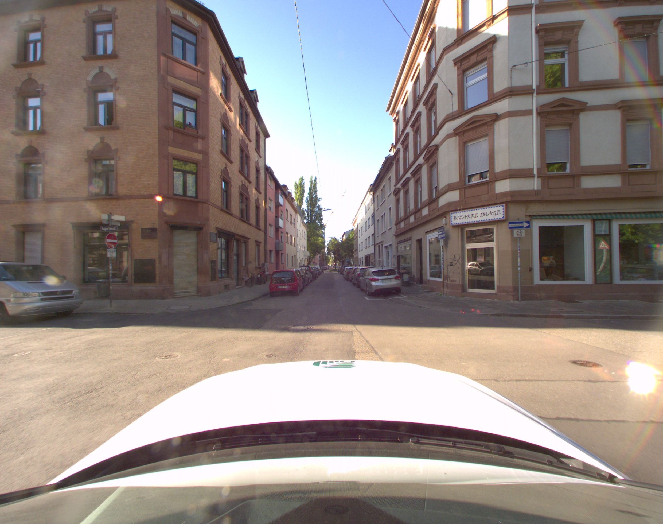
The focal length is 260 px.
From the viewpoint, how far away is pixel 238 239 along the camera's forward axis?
17.9 meters

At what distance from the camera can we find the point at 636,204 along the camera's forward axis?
10.0 m

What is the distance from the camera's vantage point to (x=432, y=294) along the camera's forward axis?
12.5 m

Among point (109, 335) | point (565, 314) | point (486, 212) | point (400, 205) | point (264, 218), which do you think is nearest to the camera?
point (109, 335)

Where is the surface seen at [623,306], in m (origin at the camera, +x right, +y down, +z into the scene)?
(9.77, 1.47, 8.72)

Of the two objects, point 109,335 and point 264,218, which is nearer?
point 109,335

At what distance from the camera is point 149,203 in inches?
470

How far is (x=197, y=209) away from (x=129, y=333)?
812cm

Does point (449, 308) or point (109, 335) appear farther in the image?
point (449, 308)

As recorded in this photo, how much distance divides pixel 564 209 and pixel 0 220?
25604 mm

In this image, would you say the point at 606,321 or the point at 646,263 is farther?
the point at 646,263

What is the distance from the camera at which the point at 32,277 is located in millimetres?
9311

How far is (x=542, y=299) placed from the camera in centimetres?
1021

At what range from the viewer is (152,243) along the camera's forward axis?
11925mm

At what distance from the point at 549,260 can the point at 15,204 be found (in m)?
25.1

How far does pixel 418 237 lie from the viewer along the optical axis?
16.6 meters

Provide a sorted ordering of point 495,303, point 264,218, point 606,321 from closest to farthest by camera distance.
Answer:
point 606,321
point 495,303
point 264,218

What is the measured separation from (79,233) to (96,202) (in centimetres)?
175

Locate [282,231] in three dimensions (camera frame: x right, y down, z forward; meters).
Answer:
(-6.37, -3.88, 33.84)

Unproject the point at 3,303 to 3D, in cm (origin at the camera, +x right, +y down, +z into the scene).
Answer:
(-995, 123, 781)

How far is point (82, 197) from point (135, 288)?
5091 mm

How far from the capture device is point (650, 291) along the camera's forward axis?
9.91m

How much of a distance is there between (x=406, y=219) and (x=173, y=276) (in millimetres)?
15182
